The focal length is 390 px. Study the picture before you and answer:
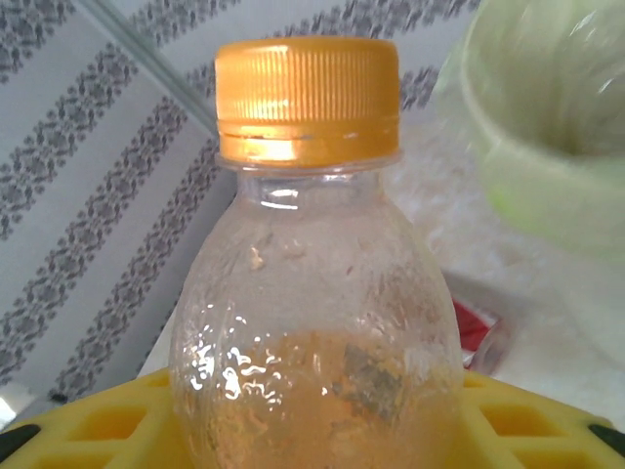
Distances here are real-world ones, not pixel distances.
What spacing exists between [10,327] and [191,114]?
540mm

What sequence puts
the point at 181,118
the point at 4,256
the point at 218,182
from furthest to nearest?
the point at 218,182, the point at 181,118, the point at 4,256

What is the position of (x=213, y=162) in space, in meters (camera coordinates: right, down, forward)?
(-0.238, -0.182, 0.920)

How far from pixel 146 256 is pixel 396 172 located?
53.9cm

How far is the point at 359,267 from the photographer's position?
7.8 cm

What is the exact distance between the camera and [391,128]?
8.2 cm

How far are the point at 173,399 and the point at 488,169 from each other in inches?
7.35

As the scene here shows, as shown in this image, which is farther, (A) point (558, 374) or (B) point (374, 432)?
(A) point (558, 374)

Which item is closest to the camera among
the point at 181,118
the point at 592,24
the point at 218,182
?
the point at 592,24

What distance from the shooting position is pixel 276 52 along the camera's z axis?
0.235ft

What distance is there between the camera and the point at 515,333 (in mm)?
409

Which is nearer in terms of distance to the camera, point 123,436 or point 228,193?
point 123,436

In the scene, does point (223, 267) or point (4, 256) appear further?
point (4, 256)

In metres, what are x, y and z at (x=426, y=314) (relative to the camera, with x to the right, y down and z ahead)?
(0.024, 0.016, 0.081)

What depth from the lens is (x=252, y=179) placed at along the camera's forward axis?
83mm

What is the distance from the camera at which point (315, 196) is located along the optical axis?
3.14 inches

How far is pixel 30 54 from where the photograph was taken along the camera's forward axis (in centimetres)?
64.0

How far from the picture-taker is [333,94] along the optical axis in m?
0.073

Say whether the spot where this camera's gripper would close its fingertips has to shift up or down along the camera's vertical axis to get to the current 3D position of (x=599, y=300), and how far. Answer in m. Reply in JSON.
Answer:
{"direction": "down", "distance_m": 0.025}

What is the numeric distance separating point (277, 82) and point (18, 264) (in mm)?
753

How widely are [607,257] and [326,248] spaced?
169 mm

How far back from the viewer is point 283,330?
73 millimetres

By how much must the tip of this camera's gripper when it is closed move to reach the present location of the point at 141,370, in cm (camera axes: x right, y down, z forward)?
(-36.4, 24.5, 71.5)

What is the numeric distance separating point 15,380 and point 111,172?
400 millimetres

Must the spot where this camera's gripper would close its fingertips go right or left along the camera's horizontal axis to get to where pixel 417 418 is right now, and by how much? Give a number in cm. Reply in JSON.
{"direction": "right", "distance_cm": 2.0}

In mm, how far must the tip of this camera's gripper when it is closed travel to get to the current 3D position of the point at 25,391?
253

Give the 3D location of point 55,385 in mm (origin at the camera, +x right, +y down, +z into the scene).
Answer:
(-468, 266, 690)
